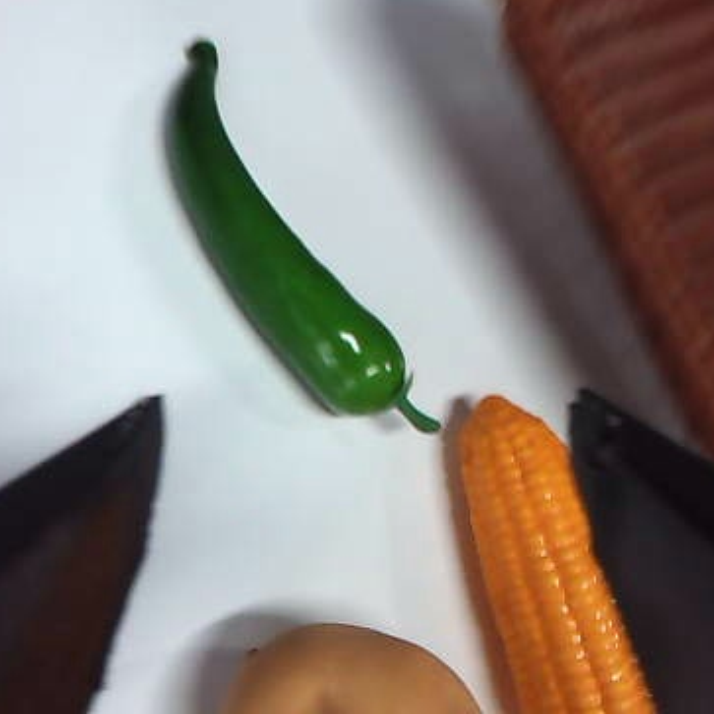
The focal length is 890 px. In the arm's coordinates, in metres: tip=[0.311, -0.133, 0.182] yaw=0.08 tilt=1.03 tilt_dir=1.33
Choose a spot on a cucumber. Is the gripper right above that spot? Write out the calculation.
Cucumber: pixel (278, 264)
Where the gripper would land: (96, 627)
Error right in the image ≈ 0.035 m
Error up in the image ≈ 0.114 m
Image right, in the arm's axes = (cos(yaw), sin(yaw)) = (cos(0.08), sin(0.08)) = (0.997, 0.080)
Image up, in the arm's axes = (-sin(yaw), cos(yaw)) = (-0.080, 0.997)
Move = error right × image right + error up × image up = 0.035 × (0.997, 0.080) + 0.114 × (-0.080, 0.997) = (0.026, 0.116) m
Goal = tip + move = (0.311, -0.133) + (0.026, 0.116) = (0.337, -0.017) m
Distance to move = √(0.026² + 0.116²) = 0.119 m
Lined up (within 0.02 m)? 0.119 ≥ 0.02, so no
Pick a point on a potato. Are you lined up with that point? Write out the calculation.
Potato: pixel (345, 677)
Where the gripper would land: (96, 627)
Error right in the image ≈ 0.049 m
Error up in the image ≈ -0.018 m
Image right, in the arm's axes = (cos(yaw), sin(yaw)) = (cos(0.08), sin(0.08)) = (0.997, 0.080)
Image up, in the arm's axes = (-sin(yaw), cos(yaw)) = (-0.080, 0.997)
Move = error right × image right + error up × image up = 0.049 × (0.997, 0.080) + (-0.018) × (-0.080, 0.997) = (0.050, -0.014) m
Goal = tip + move = (0.311, -0.133) + (0.050, -0.014) = (0.361, -0.147) m
Distance to move = √(0.050² + (-0.014)²) = 0.052 m
Lined up (within 0.02 m)? 0.052 ≥ 0.02, so no
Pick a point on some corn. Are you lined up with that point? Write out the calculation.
Corn: pixel (551, 577)
Where the gripper would land: (96, 627)
Error right in the image ≈ 0.127 m
Error up in the image ≈ 0.018 m
Image right, in the arm's axes = (cos(yaw), sin(yaw)) = (cos(0.08), sin(0.08)) = (0.997, 0.080)
Image up, in the arm's axes = (-sin(yaw), cos(yaw)) = (-0.080, 0.997)
Move = error right × image right + error up × image up = 0.127 × (0.997, 0.080) + 0.018 × (-0.080, 0.997) = (0.125, 0.028) m
Goal = tip + move = (0.311, -0.133) + (0.125, 0.028) = (0.436, -0.105) m
Distance to move = √(0.125² + 0.028²) = 0.128 m
Lined up (within 0.02 m)? 0.128 ≥ 0.02, so no
